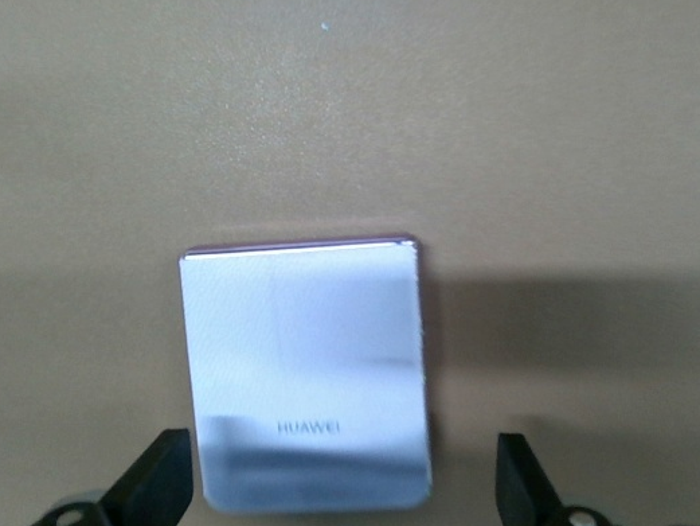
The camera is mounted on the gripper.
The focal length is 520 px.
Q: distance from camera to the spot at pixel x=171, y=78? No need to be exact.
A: 0.18 m.
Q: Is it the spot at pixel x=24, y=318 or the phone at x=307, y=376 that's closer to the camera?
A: The phone at x=307, y=376.
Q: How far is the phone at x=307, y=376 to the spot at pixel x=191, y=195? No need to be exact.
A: 0.07 m.
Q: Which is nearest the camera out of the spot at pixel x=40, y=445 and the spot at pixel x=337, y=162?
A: The spot at pixel x=337, y=162.
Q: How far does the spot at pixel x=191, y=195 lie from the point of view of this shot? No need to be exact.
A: 0.18 m.
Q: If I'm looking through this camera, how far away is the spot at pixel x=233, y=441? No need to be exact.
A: 0.17 m.
